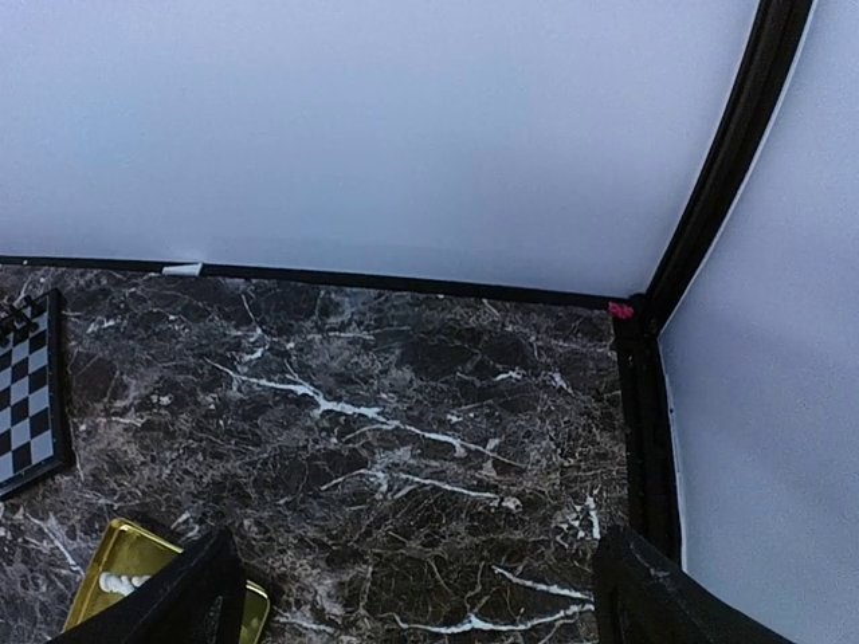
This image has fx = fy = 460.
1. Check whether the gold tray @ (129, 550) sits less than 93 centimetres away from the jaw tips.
yes
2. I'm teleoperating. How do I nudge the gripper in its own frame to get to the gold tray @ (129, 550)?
25.6 centimetres left / 23.3 centimetres down / 13.8 centimetres forward
